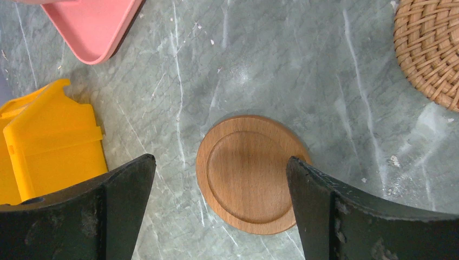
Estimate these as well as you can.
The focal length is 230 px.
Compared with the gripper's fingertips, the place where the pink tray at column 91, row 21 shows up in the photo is higher.
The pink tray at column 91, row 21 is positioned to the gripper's left.
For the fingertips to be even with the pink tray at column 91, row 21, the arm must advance 0.139 meters.
